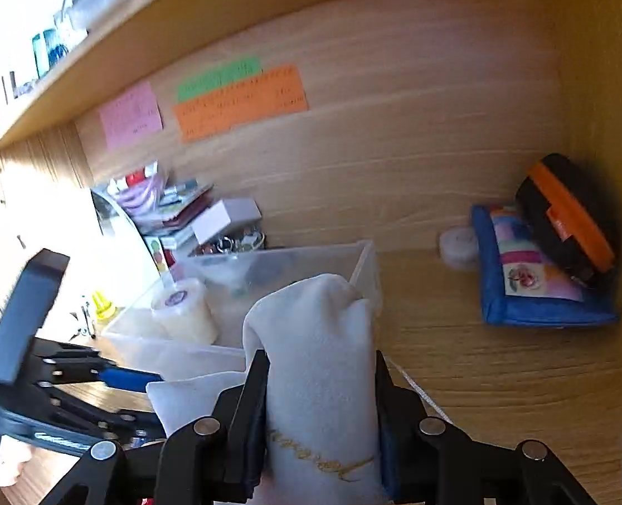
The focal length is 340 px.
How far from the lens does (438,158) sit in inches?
15.48

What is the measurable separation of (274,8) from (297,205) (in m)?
0.272

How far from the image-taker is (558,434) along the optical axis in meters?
0.173

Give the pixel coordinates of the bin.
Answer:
[232, 347]

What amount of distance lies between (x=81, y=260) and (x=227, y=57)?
0.428m

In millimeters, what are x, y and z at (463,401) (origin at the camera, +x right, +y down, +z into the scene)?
(119, 114, 231)

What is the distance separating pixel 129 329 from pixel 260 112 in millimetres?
319

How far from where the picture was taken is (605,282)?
21.8 cm

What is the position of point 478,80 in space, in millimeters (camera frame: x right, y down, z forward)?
(190, -202, 329)

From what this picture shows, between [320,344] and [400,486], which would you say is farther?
[320,344]

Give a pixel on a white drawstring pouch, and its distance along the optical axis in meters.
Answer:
(321,408), 0.089 meters

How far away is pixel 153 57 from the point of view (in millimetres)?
361

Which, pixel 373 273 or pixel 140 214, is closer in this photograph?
pixel 373 273

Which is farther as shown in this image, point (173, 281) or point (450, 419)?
point (173, 281)

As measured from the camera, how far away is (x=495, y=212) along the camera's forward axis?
348 millimetres

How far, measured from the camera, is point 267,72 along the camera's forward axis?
0.407 m

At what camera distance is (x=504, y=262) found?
10.68 inches

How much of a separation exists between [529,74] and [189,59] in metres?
0.445

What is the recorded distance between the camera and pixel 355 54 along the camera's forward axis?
36.3 centimetres
